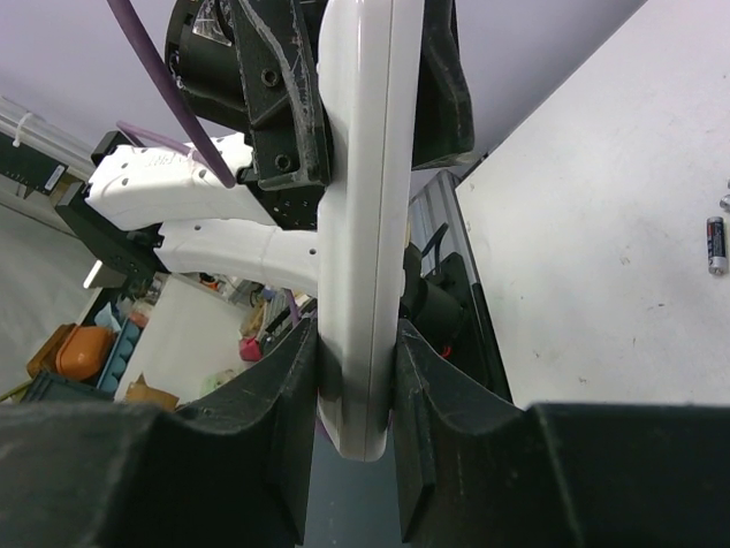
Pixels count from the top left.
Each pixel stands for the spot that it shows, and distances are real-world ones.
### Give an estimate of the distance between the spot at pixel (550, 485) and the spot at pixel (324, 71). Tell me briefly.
99 millimetres

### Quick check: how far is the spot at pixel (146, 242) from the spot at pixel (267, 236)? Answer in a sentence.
I'd say 119 millimetres.

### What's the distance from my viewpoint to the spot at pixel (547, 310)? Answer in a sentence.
I'd say 413 millimetres.

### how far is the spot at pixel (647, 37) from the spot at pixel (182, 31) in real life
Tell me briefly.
Around 473 millimetres.

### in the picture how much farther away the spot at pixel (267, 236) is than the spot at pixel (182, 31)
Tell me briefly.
217 millimetres more distance.

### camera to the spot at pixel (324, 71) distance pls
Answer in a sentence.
The depth is 105 millimetres.

